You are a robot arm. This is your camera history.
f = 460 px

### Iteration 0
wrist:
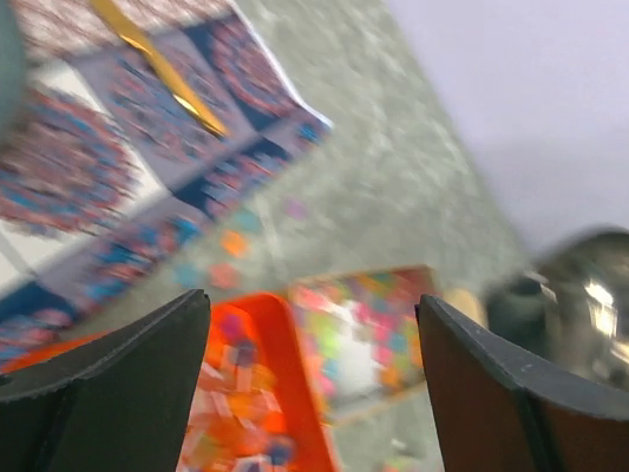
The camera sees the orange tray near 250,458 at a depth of 0.339 meters.
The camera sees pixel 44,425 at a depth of 0.067 meters.
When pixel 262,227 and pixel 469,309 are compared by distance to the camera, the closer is pixel 262,227.

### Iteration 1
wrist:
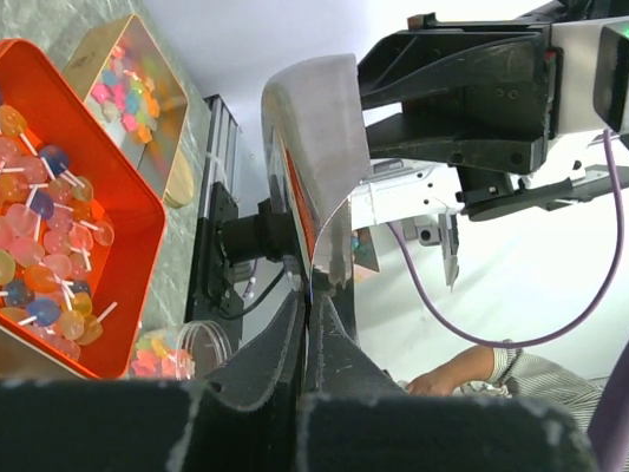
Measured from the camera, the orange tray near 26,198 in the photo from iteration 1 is 0.349 meters away.
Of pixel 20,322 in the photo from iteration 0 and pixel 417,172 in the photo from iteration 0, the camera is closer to pixel 20,322 in the photo from iteration 0.

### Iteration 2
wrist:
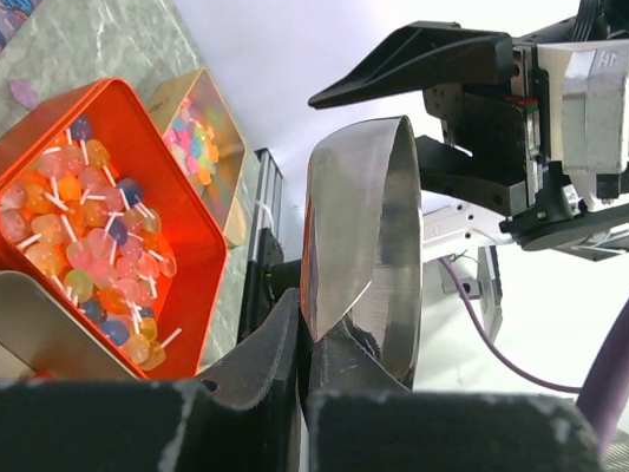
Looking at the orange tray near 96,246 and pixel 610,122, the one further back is the orange tray near 96,246.
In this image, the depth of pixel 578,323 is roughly 1.235 meters.

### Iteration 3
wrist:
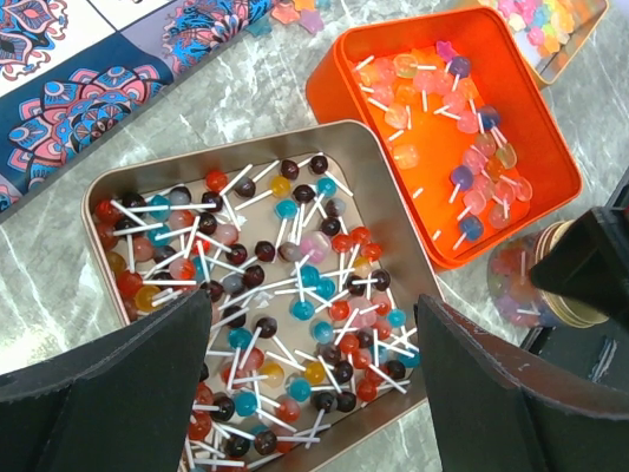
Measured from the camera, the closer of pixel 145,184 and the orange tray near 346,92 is pixel 145,184.
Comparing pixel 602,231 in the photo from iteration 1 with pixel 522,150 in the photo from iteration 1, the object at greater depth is pixel 602,231 in the photo from iteration 1.
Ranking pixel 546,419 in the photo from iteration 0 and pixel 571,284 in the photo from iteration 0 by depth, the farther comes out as pixel 571,284 in the photo from iteration 0.
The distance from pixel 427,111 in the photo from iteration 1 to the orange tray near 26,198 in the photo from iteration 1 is 0.296 meters.
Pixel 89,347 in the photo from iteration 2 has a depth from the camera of 0.261 meters.
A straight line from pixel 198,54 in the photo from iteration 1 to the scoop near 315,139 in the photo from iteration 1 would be 0.671 meters long.
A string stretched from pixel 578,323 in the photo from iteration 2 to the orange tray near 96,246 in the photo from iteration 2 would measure 1.280 meters.
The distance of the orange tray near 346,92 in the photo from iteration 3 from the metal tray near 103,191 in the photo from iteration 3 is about 0.168 meters.
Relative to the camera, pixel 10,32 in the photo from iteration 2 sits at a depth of 0.314 meters.
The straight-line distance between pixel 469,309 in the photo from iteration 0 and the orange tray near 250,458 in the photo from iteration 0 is 0.341 meters.
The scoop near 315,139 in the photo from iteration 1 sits 0.156 meters from the camera.
